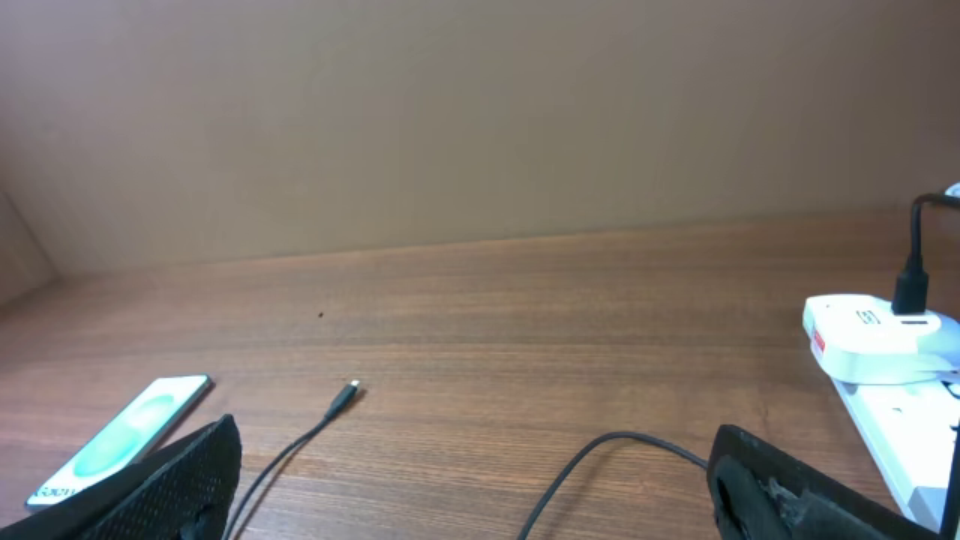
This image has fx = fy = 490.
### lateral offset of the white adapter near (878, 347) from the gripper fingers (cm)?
right 23.4 centimetres

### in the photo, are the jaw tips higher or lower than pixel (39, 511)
higher

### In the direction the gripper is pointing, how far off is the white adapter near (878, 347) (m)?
roughly 0.167 metres

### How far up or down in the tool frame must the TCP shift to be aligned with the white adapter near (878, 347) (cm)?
down 8.7 centimetres

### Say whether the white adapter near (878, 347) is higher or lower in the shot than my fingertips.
higher

